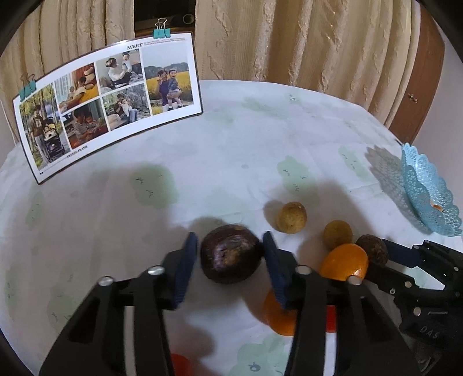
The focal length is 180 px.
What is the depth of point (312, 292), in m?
0.060
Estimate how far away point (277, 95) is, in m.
0.342
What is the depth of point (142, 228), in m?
0.135
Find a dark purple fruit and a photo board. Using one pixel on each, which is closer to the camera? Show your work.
Dark purple fruit: at (229, 257), depth ≈ 10.2 cm
Photo board: at (110, 97), depth ≈ 17.3 cm
Comparison: 10.2 < 17.3
Answer: dark purple fruit
